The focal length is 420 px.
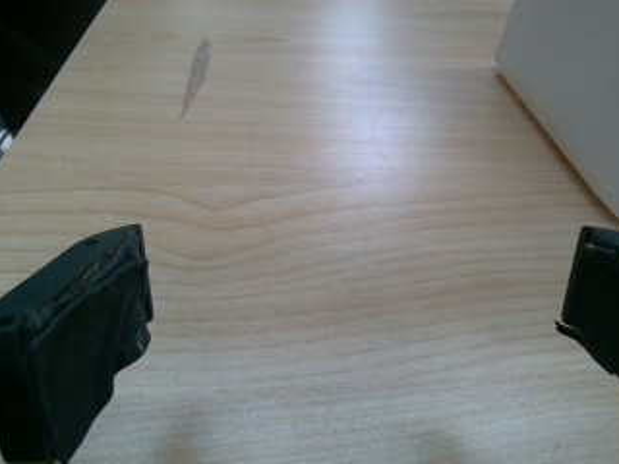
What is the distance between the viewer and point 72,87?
218 mm

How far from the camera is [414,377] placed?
0.125m

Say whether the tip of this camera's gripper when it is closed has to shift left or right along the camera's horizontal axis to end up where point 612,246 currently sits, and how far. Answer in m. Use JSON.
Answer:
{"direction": "right", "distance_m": 0.045}

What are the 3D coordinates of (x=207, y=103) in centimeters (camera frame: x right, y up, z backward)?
(-5.2, 6.7, -21.8)

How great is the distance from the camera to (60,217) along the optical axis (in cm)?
15.7

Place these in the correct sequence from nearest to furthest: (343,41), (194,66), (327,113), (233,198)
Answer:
1. (233,198)
2. (327,113)
3. (194,66)
4. (343,41)

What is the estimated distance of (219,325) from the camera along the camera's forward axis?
132 mm

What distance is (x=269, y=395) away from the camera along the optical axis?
4.64 inches

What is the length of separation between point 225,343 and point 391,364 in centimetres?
5.1

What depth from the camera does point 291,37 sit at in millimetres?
281

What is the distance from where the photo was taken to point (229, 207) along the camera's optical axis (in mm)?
167

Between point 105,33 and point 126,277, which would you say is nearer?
point 126,277

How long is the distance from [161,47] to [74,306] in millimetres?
237

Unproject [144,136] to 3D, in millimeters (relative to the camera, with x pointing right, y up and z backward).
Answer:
(-77, 44, -195)

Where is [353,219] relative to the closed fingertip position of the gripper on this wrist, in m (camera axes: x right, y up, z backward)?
(0.007, 0.013, -0.055)

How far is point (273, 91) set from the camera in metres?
0.231

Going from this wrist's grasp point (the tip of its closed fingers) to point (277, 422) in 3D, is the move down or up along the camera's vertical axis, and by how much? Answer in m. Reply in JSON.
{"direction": "down", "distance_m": 0.044}

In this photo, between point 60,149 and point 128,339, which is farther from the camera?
point 60,149

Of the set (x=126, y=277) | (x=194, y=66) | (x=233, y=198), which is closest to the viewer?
(x=126, y=277)

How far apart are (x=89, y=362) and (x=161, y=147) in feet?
0.461

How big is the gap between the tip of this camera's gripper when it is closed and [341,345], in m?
0.032

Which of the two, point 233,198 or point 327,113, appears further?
point 327,113

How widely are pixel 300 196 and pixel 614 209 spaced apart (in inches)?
5.25

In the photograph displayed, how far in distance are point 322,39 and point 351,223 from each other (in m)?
0.172

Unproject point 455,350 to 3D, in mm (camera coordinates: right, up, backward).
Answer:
(46, -38, -132)

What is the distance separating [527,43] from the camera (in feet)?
0.756

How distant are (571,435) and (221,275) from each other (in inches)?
4.56
